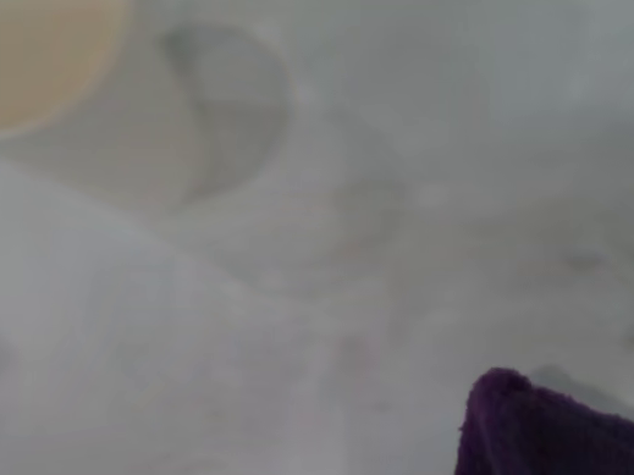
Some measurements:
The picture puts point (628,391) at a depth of 0.22 m.
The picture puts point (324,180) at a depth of 0.26 m.
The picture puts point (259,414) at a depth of 0.24 m.
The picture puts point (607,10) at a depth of 0.26 m.
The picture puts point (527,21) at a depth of 0.27 m.
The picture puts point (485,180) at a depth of 0.25 m.
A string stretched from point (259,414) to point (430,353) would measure 0.06 m.
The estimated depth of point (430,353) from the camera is 0.24 m.
